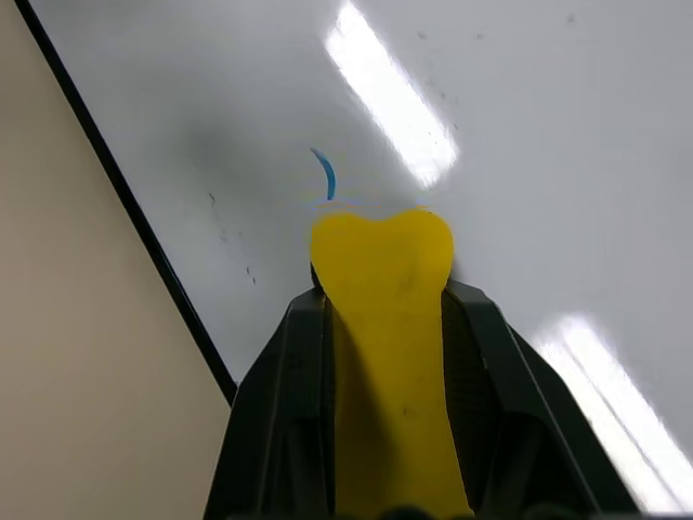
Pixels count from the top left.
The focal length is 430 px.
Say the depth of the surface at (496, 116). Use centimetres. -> 11.4 cm.
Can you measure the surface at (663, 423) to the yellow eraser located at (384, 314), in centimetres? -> 7.2 cm.
